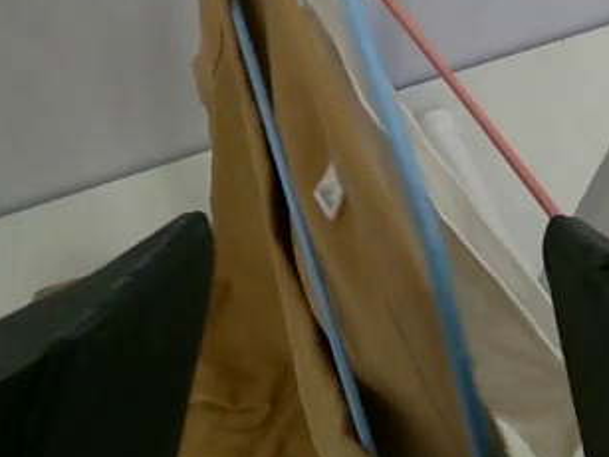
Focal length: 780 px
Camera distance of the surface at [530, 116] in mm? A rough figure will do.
630 millimeters.
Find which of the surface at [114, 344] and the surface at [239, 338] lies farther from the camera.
The surface at [239, 338].
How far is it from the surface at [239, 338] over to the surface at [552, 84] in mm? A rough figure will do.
344 millimeters.
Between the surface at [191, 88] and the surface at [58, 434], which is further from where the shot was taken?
The surface at [191, 88].
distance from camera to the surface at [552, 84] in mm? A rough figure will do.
647 millimeters.
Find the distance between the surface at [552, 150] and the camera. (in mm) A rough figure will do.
614 millimeters.
